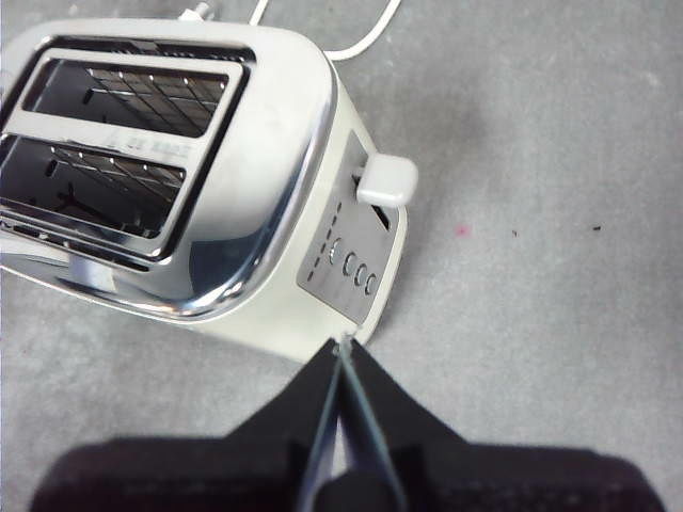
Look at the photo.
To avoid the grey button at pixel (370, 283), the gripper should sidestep left.
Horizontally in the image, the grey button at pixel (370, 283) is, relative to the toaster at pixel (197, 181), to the right.
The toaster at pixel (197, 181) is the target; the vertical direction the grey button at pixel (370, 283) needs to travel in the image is up.
